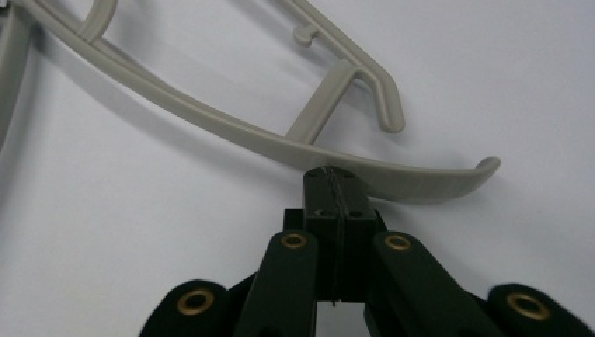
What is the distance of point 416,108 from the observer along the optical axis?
0.566 feet

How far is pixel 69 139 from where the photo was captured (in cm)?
16.2

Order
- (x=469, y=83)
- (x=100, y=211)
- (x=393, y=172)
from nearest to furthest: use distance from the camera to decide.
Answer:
(x=393, y=172) < (x=100, y=211) < (x=469, y=83)

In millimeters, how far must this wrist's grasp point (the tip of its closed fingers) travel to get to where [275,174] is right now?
56

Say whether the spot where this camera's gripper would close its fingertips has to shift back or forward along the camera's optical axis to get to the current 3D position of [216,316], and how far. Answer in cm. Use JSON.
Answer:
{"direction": "back", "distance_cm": 5.8}

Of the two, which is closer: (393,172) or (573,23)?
(393,172)

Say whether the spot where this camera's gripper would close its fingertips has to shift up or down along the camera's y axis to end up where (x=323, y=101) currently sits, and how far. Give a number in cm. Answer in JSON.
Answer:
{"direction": "up", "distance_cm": 4.0}

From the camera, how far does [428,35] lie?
18.3 centimetres

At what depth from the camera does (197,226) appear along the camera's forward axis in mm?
156

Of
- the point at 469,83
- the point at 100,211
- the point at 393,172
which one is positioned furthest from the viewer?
the point at 469,83

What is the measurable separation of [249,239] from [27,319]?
110 mm

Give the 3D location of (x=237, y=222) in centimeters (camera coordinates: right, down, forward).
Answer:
(-3.0, 2.8, 15.6)

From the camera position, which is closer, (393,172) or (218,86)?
(393,172)

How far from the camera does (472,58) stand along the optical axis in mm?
179

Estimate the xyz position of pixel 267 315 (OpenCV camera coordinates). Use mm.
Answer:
(-5, 25, 52)

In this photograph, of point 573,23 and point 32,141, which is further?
point 573,23

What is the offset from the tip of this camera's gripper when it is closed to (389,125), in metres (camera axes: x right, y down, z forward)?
(0.040, -0.029, 0.047)

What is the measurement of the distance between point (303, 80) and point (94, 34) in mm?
113

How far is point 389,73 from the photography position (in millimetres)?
165

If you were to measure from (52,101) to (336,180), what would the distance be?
0.543 feet

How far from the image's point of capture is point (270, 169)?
164 mm

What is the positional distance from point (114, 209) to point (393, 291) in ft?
0.483

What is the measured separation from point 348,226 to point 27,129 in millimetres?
182

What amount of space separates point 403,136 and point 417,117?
0.048 feet

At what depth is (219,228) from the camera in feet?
0.513

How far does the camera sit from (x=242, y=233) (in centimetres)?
15.5

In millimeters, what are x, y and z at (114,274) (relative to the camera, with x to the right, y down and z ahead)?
(-90, 52, 149)
